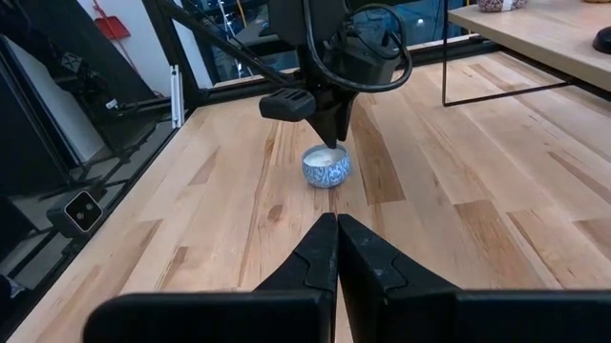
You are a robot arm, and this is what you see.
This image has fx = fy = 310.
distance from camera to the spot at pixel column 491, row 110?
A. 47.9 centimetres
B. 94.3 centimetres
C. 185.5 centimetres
A
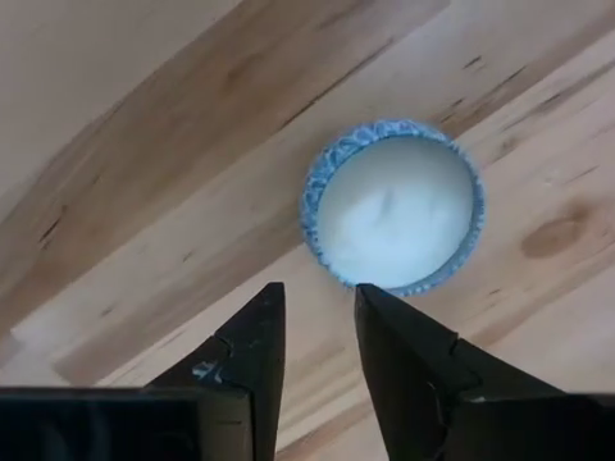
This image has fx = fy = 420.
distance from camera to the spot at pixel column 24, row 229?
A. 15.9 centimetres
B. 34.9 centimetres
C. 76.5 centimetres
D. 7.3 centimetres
A
